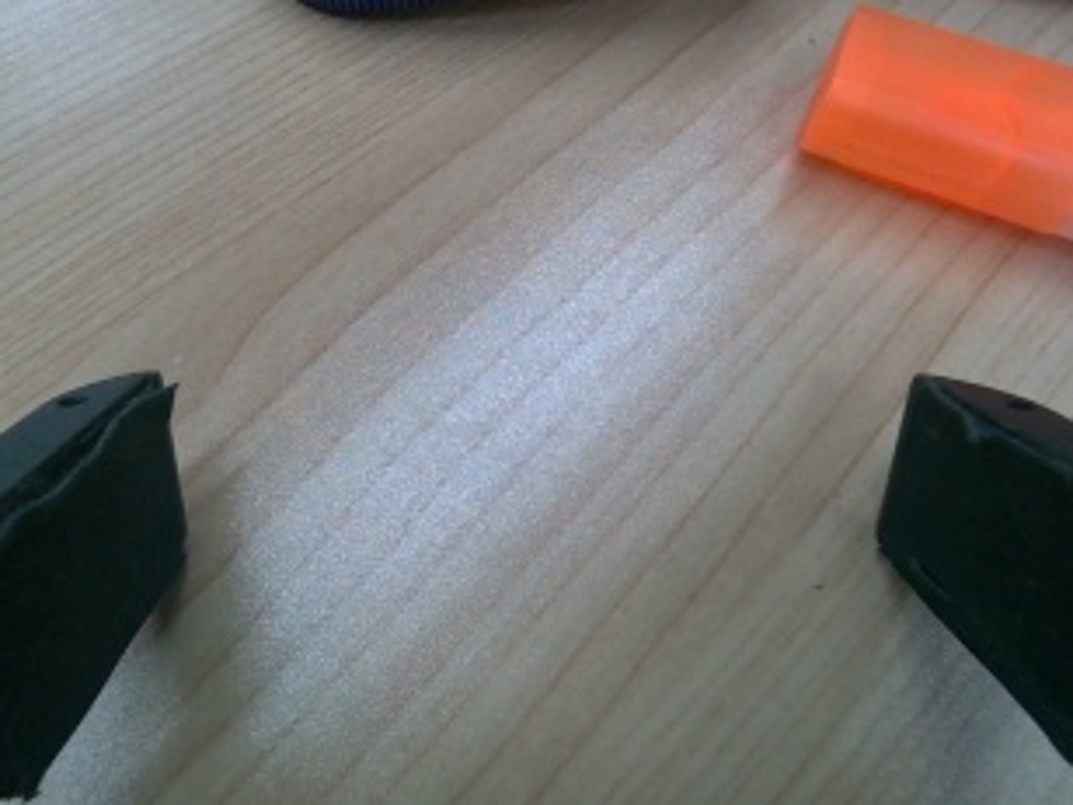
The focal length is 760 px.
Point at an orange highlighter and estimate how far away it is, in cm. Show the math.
Location: (1005, 130)
Endpoints: (1009, 218), (1058, 65)
Size in pixels = √((1058 - 1009)² + (218 - 65)²) = 161 px
Physical size ≈ 2.3 cm
Depth = focal length · physical size / size in pixels = 760 · 2.3 / 161 = 10.9 cm
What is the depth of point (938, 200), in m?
0.120
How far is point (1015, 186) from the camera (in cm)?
10.9
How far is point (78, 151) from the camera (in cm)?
12.3
